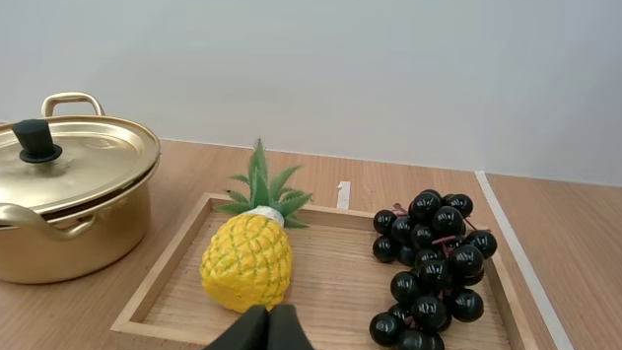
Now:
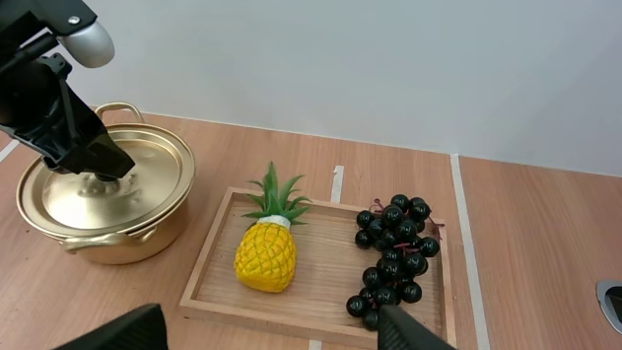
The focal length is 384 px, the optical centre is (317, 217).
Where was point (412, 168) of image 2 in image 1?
[433, 184]
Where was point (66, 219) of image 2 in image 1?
out of view
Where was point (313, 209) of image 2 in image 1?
[316, 216]
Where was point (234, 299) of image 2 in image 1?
[198, 326]
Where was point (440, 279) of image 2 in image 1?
[498, 297]
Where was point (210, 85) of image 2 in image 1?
[193, 95]
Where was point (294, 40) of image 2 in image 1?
[289, 33]
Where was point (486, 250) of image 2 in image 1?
[548, 268]
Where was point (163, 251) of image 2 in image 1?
[106, 269]
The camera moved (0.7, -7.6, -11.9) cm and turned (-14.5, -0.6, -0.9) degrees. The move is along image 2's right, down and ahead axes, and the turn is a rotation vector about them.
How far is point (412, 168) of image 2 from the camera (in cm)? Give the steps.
Same point in image 1: (433, 184)
Lens distortion: small
With the camera's turn undone = (433, 184) rotated by (14.5, 0.6, 0.9) degrees = (445, 83)
Shift in y = 83 - 168 = -85 px
Pixels from centre = 83 - 217 = -134 px
Depth = (focal length * move down - pixels from centre * move ahead) / shift = (384 * (-7.6) - (-134) * (-11.9)) / (-85) = (-2918.4 - 1594.6) / (-85) = -4513 / (-85) = 53.1 cm
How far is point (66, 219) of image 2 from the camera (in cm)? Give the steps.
Same point in image 1: out of view, so can't triangulate
Estimated depth ≈ 35.7 cm
